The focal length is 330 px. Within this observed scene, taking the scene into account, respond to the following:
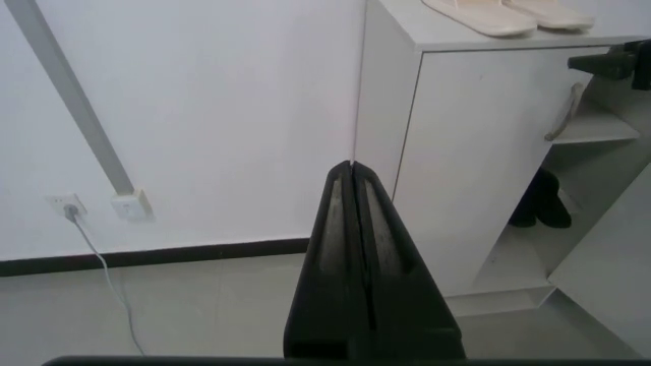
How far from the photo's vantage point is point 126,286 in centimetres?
89.7

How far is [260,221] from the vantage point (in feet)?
2.912

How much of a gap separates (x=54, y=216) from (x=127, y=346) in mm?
363

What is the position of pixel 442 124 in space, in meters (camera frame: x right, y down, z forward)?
(0.151, -0.079, 0.421)

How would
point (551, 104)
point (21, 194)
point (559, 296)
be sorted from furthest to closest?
point (559, 296)
point (21, 194)
point (551, 104)

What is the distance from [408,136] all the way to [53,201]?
2.670ft

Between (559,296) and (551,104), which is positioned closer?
(551,104)

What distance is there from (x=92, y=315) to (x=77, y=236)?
8.25 inches

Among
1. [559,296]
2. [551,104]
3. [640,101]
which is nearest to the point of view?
[551,104]

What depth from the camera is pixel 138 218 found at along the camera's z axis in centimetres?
81.9

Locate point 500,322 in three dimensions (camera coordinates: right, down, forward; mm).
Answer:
(479, 371, 892)

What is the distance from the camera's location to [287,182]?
80.9 centimetres

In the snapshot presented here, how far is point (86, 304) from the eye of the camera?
2.830 ft

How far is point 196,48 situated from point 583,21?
0.564m

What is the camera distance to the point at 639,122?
0.592 m

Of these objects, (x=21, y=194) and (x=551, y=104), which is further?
(x=21, y=194)

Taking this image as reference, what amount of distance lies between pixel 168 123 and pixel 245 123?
154 millimetres

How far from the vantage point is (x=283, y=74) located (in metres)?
0.636

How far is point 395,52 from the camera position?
16.39 inches

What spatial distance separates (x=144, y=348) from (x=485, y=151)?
85.9 cm

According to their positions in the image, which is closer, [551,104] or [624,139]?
[551,104]

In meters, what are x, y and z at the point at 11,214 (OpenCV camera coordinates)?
(-0.733, 0.064, 0.764)

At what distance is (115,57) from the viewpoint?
0.575 m
